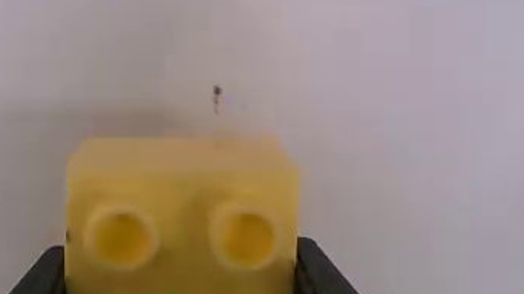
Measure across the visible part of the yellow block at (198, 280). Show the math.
Physical size ≈ 3.0 cm
Edges: (66, 280), (291, 280)
Size in pixels = 291 - 66 = 225 px
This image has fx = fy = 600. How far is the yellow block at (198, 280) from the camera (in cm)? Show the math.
Distance from the camera = focal length · physical size / size in pixels = 600 · 3.0 / 225 = 8.0 cm
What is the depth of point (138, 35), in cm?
11.4
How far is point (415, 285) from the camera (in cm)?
11.9
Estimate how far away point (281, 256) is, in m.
0.080
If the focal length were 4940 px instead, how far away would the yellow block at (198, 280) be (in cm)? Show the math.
Distance from the camera = focal length · physical size / size in pixels = 4940 · 3.0 / 225 = 65.9 cm
